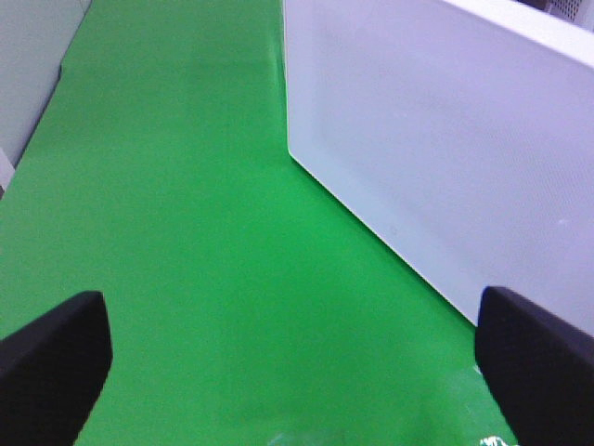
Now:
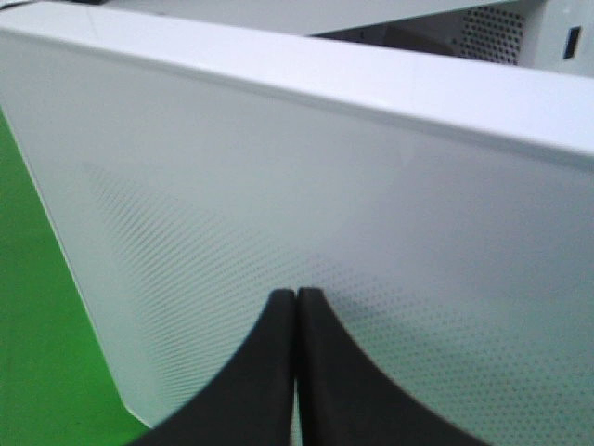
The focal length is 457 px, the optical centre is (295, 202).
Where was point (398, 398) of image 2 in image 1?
on the gripper
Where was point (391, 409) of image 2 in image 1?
on the gripper
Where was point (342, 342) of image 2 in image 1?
on the gripper
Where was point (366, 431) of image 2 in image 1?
on the gripper
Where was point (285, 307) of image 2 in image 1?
on the gripper
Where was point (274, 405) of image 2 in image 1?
on the gripper
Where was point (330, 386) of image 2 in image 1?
on the gripper
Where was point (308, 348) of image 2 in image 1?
on the gripper
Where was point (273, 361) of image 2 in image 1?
on the gripper
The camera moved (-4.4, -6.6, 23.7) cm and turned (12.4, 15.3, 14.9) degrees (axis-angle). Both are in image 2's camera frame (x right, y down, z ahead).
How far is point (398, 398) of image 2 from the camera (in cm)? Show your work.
Match in image 1: it moves with the camera, so can't triangulate
Estimated depth ≈ 7.1 cm
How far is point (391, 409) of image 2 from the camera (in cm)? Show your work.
Match in image 1: it moves with the camera, so can't triangulate
Estimated depth ≈ 6.7 cm
